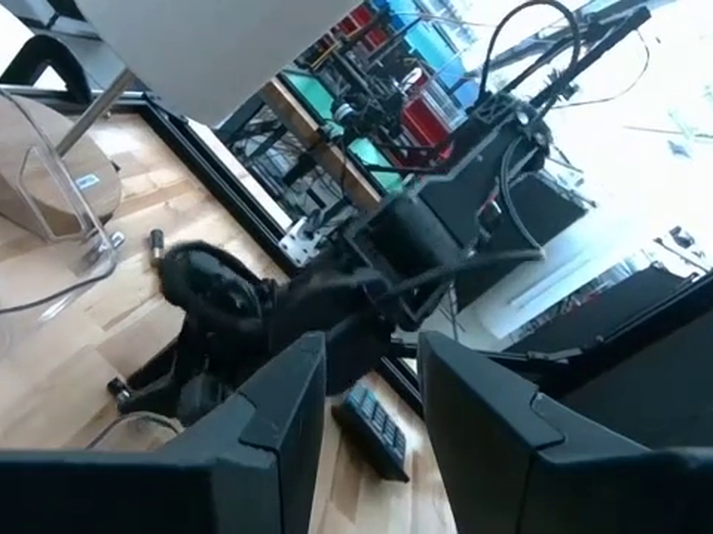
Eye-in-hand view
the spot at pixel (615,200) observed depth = 464 cm
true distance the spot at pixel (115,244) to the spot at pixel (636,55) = 467 cm
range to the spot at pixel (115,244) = 47 cm
